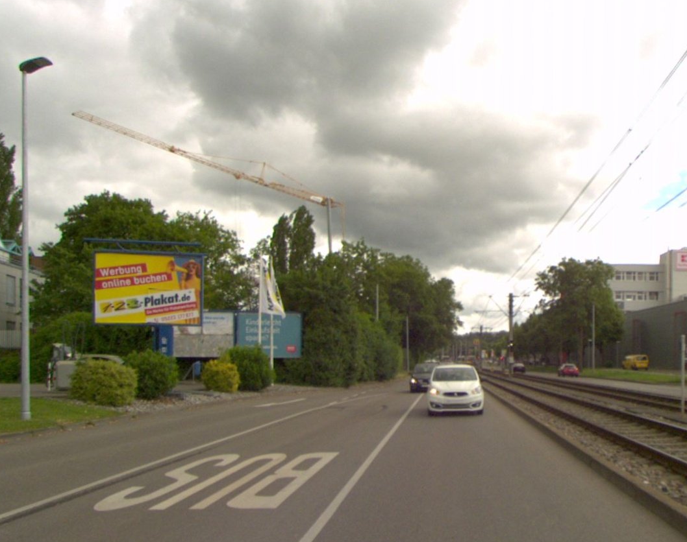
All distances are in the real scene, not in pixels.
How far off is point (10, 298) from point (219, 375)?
2338cm

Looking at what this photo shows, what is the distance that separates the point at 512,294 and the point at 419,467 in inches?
1694

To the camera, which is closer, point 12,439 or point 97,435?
point 12,439

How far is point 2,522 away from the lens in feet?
22.6

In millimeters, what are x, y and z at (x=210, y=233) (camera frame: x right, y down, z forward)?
(-12064, -3187, 61398)

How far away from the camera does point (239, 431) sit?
1509 centimetres

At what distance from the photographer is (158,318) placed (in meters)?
23.2

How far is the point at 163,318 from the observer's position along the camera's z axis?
2316 centimetres

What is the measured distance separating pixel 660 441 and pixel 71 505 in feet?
32.1

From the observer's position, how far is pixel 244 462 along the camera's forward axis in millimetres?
10334

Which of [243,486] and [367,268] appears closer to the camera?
[243,486]

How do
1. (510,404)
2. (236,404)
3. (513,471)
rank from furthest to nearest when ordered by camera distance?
(236,404)
(510,404)
(513,471)

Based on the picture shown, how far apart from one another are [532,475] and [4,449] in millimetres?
10087

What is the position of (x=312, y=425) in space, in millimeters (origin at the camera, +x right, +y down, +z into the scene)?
(-766, 4231, 16021)

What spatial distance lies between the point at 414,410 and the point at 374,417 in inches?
100

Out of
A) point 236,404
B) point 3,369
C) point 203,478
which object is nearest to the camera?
point 203,478

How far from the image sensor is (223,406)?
22.3 meters

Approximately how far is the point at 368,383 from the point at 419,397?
14.3 metres

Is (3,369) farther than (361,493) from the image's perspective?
Yes

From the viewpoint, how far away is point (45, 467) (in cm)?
1027

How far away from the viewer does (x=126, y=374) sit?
728 inches

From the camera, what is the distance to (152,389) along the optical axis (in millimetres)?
19950

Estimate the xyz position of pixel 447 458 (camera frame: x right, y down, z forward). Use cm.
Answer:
(179, 316, 954)
